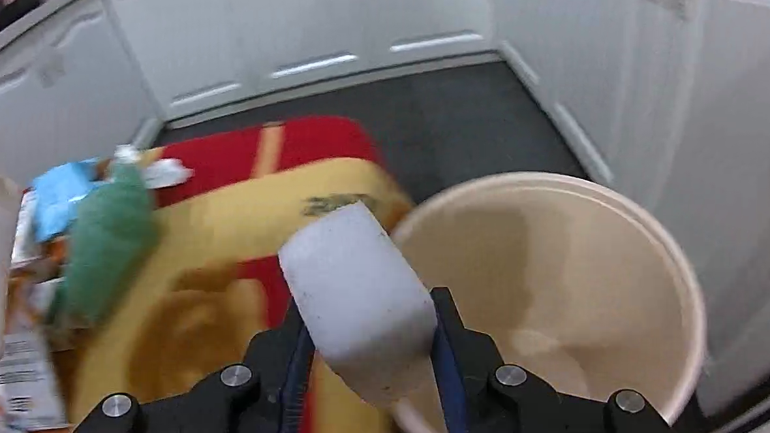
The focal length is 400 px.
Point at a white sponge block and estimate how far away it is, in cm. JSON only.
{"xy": [369, 313], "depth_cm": 8.9}
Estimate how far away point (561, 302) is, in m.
0.416
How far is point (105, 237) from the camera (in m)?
0.244
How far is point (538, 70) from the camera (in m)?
1.050
